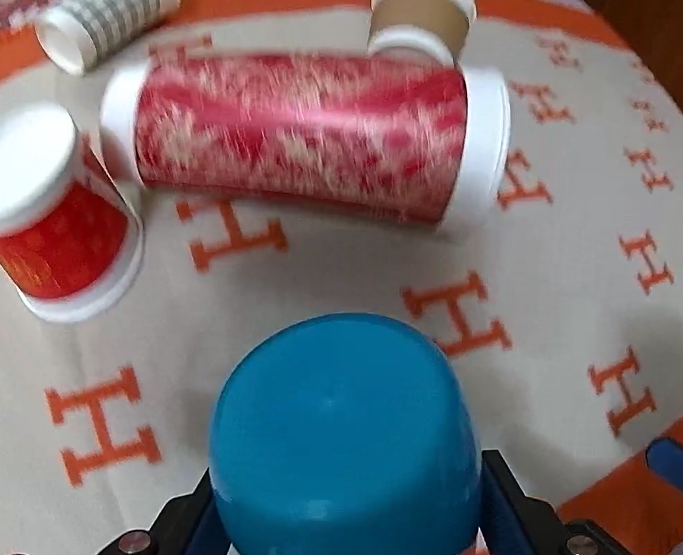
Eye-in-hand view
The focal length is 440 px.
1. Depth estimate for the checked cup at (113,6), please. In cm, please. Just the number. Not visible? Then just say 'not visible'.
21.9
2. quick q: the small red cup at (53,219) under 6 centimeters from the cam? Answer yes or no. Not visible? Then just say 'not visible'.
no
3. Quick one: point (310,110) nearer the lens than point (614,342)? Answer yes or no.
yes
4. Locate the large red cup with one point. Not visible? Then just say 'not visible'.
(298,136)
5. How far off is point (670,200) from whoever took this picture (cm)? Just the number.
30.6
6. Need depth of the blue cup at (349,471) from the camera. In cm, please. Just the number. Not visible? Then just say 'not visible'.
7.7
